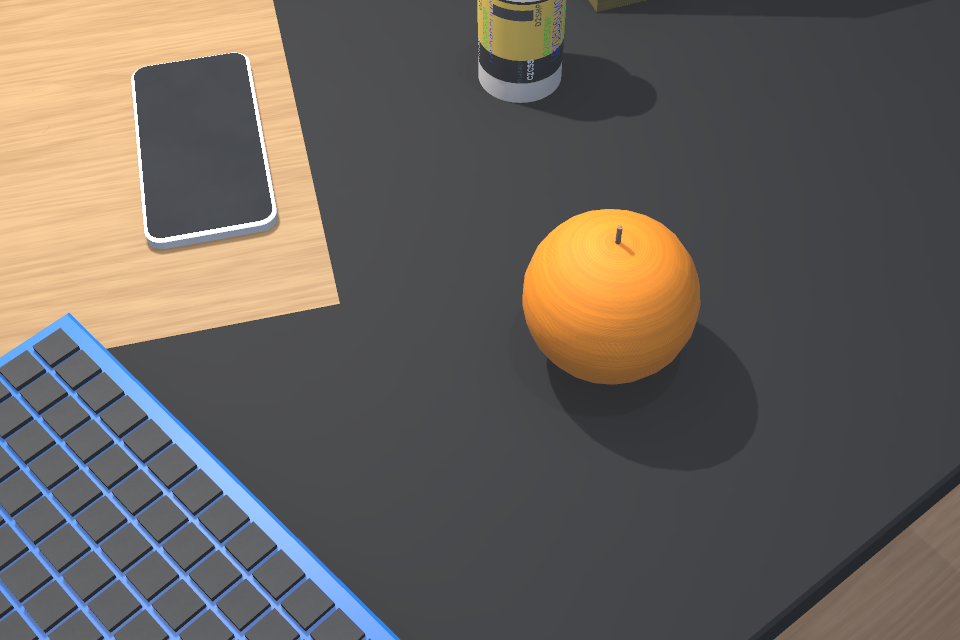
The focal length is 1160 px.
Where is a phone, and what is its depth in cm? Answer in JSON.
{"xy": [201, 151], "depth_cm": 66.0}
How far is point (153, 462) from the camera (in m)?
0.53
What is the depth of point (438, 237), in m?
0.63
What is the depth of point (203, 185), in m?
0.64
